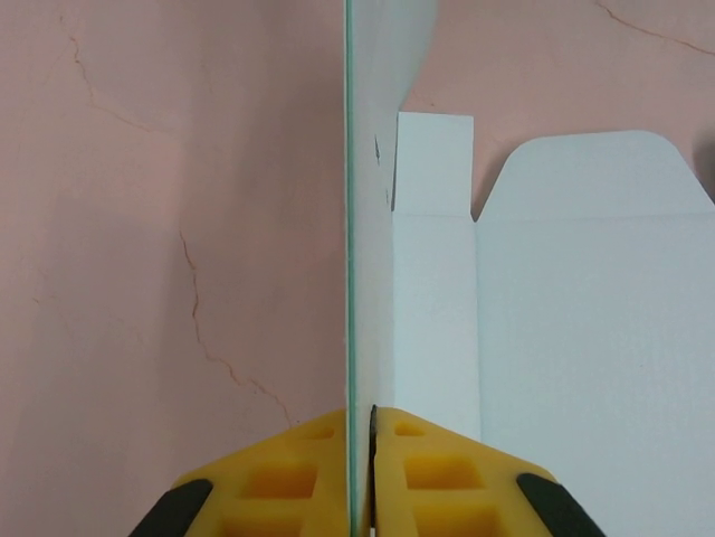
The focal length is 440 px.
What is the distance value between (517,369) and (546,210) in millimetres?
74

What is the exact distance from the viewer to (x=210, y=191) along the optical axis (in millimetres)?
246

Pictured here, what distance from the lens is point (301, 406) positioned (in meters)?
0.21

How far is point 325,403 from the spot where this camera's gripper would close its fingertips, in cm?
12.3

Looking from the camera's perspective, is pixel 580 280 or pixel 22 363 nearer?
pixel 580 280

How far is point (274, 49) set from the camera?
253 mm

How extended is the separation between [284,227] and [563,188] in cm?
13.9

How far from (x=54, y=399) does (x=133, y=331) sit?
6.1 centimetres

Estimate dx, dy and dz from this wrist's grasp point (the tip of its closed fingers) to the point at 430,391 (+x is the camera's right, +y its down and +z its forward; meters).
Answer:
(0.031, 0.021, 0.106)

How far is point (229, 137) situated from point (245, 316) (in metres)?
0.10

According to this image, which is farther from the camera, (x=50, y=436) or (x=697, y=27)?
(x=50, y=436)

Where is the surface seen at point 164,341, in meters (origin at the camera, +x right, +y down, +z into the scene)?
(-0.104, 0.040, 0.236)

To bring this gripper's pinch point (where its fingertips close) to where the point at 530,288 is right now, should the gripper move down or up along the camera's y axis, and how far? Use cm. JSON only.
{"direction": "up", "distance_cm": 2.6}

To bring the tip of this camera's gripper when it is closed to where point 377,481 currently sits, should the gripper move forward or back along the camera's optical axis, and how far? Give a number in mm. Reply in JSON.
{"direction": "back", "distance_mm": 29}

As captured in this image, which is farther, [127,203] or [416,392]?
[127,203]

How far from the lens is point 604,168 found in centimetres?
20.2

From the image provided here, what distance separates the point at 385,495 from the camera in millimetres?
61

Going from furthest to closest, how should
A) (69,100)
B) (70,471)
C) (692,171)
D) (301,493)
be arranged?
(69,100)
(70,471)
(692,171)
(301,493)

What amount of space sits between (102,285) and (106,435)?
8.2cm

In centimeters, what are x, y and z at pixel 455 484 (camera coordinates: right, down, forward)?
(1.6, 3.6, 7.2)

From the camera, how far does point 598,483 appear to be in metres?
0.18

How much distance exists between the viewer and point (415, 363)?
20.3 cm

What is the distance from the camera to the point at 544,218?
20.3cm

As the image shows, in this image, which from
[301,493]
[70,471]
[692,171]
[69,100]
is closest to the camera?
[301,493]

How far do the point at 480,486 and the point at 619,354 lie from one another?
154 mm

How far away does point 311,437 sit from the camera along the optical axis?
7.8cm

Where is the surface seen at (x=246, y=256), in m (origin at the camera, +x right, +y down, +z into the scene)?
(-0.060, -0.006, 0.234)
